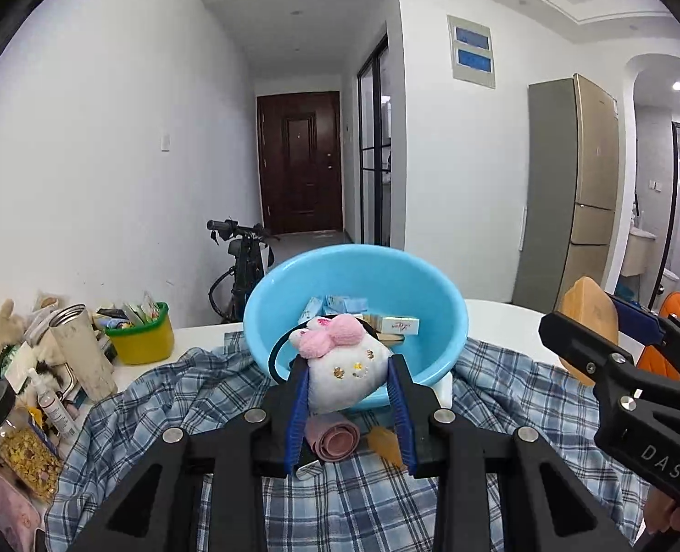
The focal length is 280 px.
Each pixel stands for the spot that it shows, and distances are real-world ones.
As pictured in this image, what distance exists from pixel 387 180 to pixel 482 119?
1104mm

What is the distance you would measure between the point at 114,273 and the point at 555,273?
2.269 m

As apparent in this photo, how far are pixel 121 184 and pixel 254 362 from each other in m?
0.869

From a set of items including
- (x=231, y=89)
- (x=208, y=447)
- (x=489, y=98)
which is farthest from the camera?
(x=231, y=89)

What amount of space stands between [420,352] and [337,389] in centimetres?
34.1

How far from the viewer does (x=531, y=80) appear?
1.276 m

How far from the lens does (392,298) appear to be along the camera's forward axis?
49.0 cm

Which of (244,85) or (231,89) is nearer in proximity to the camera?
(231,89)

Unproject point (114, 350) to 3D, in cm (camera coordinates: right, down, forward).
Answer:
(-49.4, 15.3, 45.0)

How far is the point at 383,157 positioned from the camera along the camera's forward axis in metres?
2.385

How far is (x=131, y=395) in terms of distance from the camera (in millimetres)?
324

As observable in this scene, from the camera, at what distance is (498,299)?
1.939 metres

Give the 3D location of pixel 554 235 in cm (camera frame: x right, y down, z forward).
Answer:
(136.2, -27.6, 140.2)

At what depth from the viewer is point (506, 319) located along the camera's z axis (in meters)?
0.561

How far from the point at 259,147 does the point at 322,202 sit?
129.0 cm

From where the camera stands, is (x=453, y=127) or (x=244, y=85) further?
(x=244, y=85)

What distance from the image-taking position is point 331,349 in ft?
0.370

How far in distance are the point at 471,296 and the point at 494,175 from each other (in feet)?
2.898

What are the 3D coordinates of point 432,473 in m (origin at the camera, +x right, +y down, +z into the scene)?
(0.026, 0.055, 0.062)

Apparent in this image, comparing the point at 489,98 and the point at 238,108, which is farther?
the point at 238,108

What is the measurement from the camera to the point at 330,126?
12.179 feet

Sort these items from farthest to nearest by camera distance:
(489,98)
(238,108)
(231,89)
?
(238,108) > (231,89) > (489,98)

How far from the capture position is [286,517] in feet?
0.693
